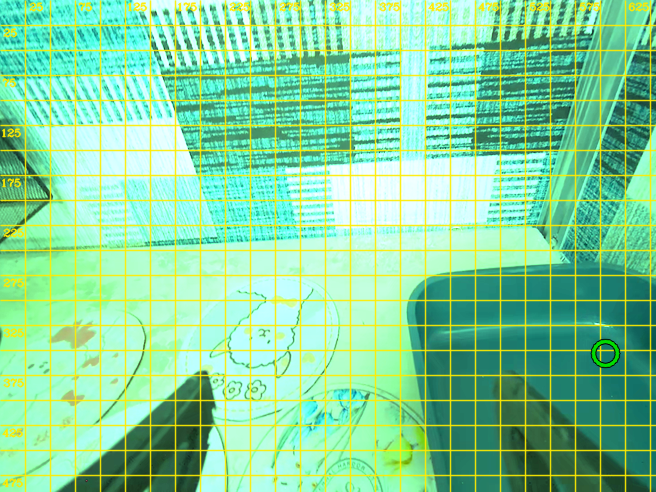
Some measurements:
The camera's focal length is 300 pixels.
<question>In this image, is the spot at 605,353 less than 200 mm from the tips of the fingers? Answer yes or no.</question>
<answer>No</answer>
